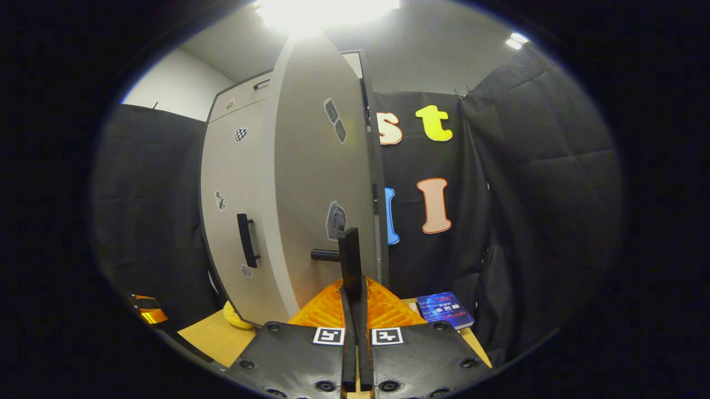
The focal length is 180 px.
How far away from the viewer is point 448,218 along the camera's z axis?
83.4cm

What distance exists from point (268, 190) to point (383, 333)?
0.368ft

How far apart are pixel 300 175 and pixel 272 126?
48 mm

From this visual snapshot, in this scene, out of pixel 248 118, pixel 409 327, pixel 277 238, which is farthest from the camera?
pixel 248 118

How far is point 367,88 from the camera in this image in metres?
0.29

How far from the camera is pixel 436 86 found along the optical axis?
32.93 inches

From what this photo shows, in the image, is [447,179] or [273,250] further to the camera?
[447,179]

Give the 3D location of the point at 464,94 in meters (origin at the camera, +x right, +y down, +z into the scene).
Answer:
(0.701, -0.805, 0.782)

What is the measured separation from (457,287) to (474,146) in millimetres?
919

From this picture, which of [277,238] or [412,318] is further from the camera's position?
[277,238]

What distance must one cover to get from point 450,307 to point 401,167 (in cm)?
75.4

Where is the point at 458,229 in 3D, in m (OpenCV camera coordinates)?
(0.545, 0.158, 0.832)

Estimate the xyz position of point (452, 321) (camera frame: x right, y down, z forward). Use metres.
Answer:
(0.331, 0.461, 0.417)

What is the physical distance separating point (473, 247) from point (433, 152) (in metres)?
0.62

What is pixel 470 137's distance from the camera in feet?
2.67

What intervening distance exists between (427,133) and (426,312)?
0.96 meters

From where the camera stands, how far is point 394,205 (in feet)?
2.77

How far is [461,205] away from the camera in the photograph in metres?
0.83

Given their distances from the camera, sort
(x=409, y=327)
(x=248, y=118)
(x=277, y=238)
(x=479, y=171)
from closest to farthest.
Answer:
(x=409, y=327)
(x=277, y=238)
(x=248, y=118)
(x=479, y=171)

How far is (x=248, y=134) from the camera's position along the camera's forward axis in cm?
28.7

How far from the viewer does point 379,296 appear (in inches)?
4.10

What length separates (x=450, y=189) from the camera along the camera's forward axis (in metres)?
0.83
